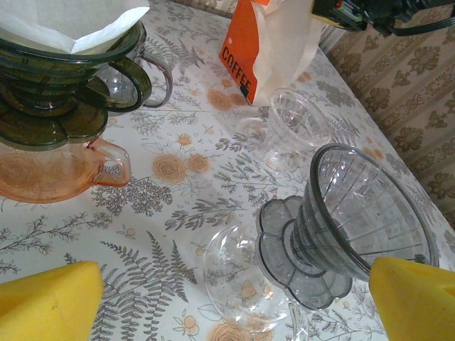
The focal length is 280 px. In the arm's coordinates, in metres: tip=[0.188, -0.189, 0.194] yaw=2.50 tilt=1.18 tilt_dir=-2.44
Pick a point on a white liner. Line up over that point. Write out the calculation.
White liner: pixel (71, 25)
Where the gripper would land: (125, 340)
Gap right in the image ~ -0.099 m
Gap up in the image ~ 0.152 m
Image right, in the arm's axes = (cos(yaw), sin(yaw)) = (cos(2.50), sin(2.50)) = (-0.801, 0.598)
Image up, in the arm's axes = (-sin(yaw), cos(yaw)) = (-0.598, -0.801)
Move = gap right * image right + gap up * image up = -0.099 * (-0.801, 0.598) + 0.152 * (-0.598, -0.801) = (-0.012, -0.181) m
Target = tip + move = (0.188, -0.189) + (-0.012, -0.181) = (0.176, -0.370) m
Distance to move = sqrt((-0.012)**2 + (-0.181)**2) = 0.181 m
Lined up before the move (within 0.02 m)? 0.181 >= 0.02, so no
